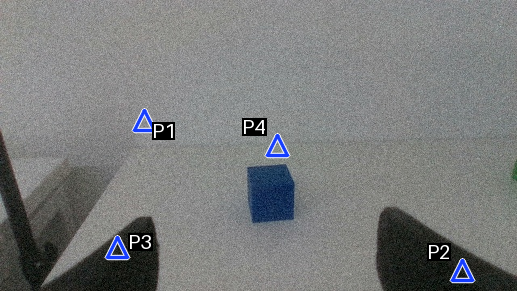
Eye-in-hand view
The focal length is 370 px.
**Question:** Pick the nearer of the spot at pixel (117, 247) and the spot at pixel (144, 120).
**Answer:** The spot at pixel (117, 247)

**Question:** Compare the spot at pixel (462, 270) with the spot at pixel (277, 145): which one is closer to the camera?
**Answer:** The spot at pixel (462, 270)

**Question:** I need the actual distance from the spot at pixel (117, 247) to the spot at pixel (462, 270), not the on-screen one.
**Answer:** 81 millimetres

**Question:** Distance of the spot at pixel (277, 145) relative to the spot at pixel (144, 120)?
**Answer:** 239 millimetres

